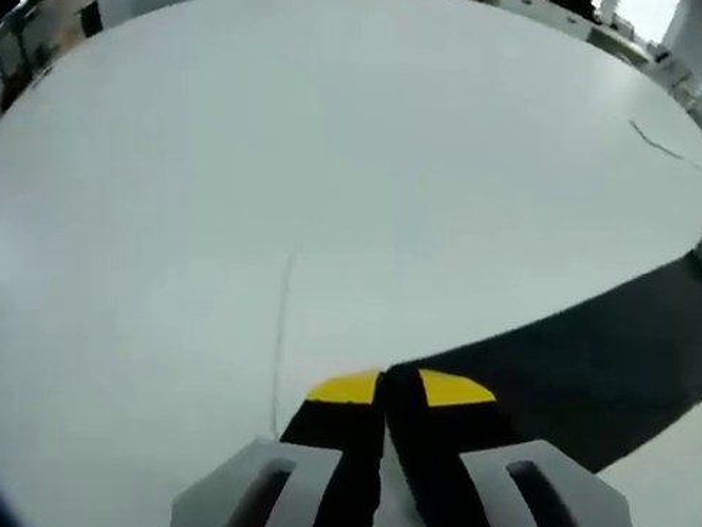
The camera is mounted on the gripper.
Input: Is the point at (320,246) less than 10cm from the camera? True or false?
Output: false
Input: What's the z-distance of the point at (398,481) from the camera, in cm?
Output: around 9.9cm
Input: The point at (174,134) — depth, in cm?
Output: around 20.2cm
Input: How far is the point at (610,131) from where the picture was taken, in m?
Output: around 0.248m
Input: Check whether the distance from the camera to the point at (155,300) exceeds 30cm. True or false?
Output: false
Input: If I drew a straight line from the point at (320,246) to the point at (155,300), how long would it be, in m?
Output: around 0.095m
